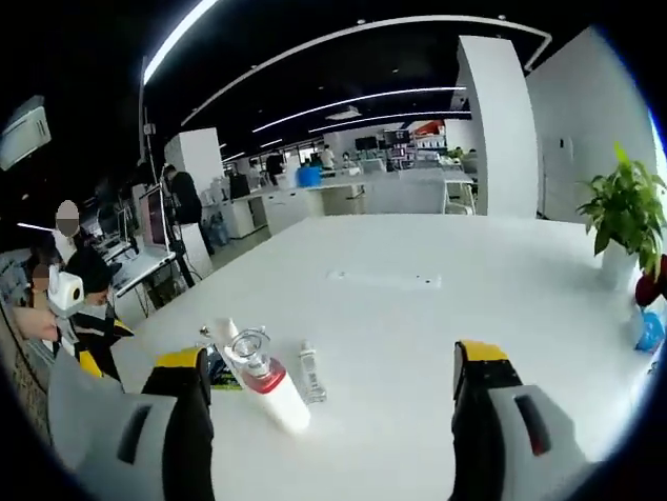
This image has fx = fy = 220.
how far past the surface at (320, 211) is the surface at (346, 204), depth-wise
Relative to the surface at (320, 211), the surface at (346, 204) is further back by 2.2 feet.
Depth ordering question: the surface at (493, 154) in front of the surface at (404, 68) relative to the camera? Return a boolean.
true
Checking: how far is the surface at (493, 154) from the surface at (251, 241)?
The segment joining the surface at (493, 154) and the surface at (251, 241) has a length of 11.5 feet.
delta depth the surface at (251, 241) vs the surface at (477, 107)?
Behind the surface at (477, 107), at a greater camera distance, sits the surface at (251, 241), by 5.5 feet.
Is the surface at (168, 141) less than 4.7 feet away from where the picture was taken? Return a boolean.
false
distance from the surface at (346, 204) to the surface at (404, 68)?
The Euclidean distance from the surface at (346, 204) to the surface at (404, 68) measures 8.8 feet.
